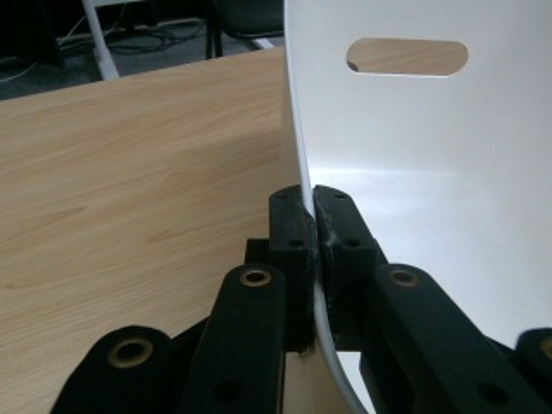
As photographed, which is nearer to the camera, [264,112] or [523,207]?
[523,207]

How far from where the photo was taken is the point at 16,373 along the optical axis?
20.0cm

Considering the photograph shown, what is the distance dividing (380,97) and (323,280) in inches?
8.66

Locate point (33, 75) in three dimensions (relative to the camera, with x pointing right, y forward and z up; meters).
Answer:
(-1.060, 1.617, 0.577)

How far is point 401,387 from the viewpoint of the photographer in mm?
61

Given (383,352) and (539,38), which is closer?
(383,352)

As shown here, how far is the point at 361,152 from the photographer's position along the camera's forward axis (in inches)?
11.56

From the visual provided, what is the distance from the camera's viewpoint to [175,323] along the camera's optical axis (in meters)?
0.223

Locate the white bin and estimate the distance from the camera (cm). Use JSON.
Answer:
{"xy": [461, 173], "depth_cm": 29.6}

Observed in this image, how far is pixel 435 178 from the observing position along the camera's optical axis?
0.299 meters

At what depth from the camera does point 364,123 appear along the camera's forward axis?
0.919ft

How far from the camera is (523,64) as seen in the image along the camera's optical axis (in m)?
0.243

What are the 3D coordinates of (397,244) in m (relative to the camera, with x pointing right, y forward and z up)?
(0.084, 0.259, -0.026)

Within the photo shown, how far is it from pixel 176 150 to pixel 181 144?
0.011 metres

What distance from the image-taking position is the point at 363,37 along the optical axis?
24.3cm

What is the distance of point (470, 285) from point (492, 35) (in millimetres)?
164

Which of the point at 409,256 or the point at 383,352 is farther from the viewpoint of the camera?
the point at 409,256

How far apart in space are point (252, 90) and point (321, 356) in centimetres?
38.2
